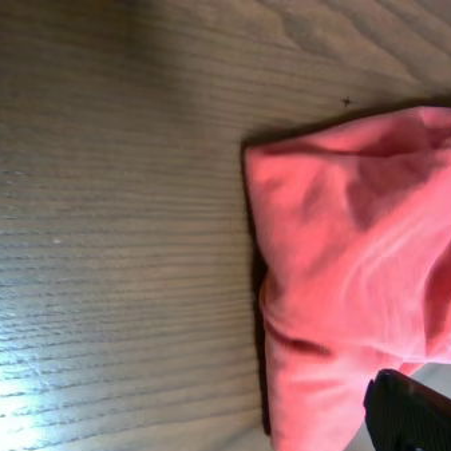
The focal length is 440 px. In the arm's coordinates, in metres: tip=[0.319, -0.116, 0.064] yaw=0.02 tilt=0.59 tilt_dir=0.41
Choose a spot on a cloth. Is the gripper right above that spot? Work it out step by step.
Cloth: at (424, 205)
Going straight down, the gripper lands at: (56, 288)
Offset right in the image ≈ 0.165 m
Offset up in the image ≈ 0.024 m
Image right, in the arm's axes = (cos(yaw), sin(yaw)) = (cos(0.02), sin(0.02)) = (1.000, 0.020)
Image up, in the arm's axes = (-sin(yaw), cos(yaw)) = (-0.020, 1.000)
Move = offset right * image right + offset up * image up = 0.165 * (1.000, 0.020) + 0.024 * (-0.020, 1.000) = (0.165, 0.027) m
Goal = tip + move = (0.319, -0.116) + (0.165, 0.027) = (0.484, -0.089) m
Length of the move = sqrt(0.165^2 + 0.027^2) = 0.167 m
Lined up (within 0.02 m)? 0.167 >= 0.02, so no
